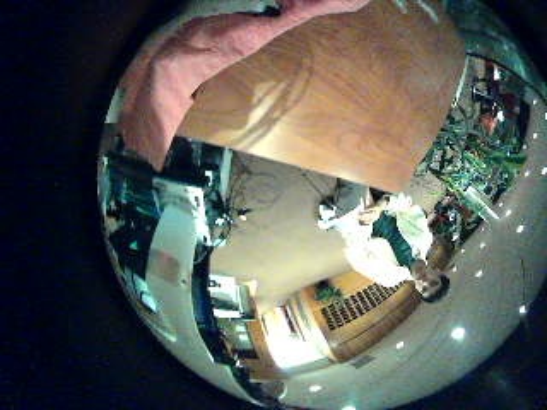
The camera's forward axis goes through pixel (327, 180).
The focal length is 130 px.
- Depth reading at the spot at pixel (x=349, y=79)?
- 13.6 cm
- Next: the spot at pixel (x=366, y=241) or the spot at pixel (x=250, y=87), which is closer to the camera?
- the spot at pixel (x=250, y=87)
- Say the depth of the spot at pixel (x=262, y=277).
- 197.0 cm
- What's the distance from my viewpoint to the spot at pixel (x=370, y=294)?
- 358.2 cm
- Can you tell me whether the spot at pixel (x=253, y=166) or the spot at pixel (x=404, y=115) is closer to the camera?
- the spot at pixel (x=404, y=115)
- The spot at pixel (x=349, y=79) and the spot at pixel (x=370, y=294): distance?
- 575.7 cm
